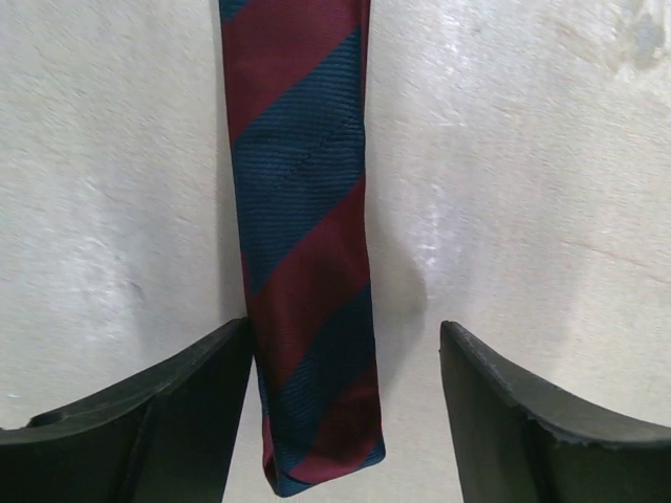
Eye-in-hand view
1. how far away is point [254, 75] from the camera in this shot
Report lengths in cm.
Approximately 12 centimeters.
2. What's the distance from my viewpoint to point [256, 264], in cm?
Maybe 13 centimeters.
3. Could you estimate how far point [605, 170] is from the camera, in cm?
15 centimeters from the camera.
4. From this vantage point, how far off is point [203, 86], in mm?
124 millimeters or so.
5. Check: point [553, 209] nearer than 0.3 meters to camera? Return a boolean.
True
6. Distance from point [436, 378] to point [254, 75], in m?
Somewhere around 0.13 meters.
